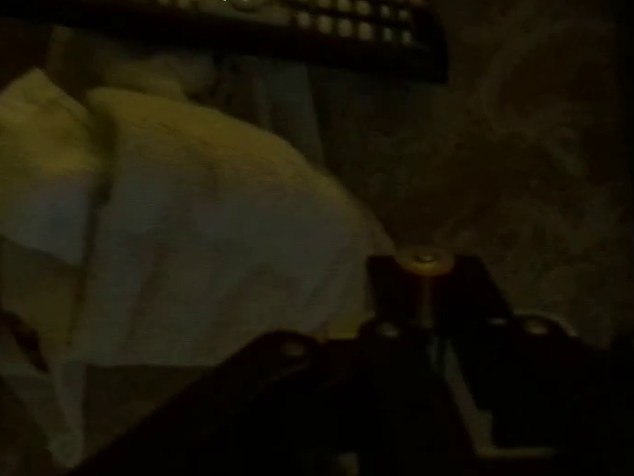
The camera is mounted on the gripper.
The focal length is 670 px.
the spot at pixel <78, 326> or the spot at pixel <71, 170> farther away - the spot at pixel <78, 326>
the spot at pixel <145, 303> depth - 0.314 m
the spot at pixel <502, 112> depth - 0.359 m
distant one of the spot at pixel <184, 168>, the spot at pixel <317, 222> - the spot at pixel <317, 222>
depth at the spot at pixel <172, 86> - 0.288 m
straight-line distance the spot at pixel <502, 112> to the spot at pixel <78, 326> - 0.239 m
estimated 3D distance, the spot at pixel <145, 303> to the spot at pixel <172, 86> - 0.101 m
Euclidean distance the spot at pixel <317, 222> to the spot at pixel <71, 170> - 0.109 m
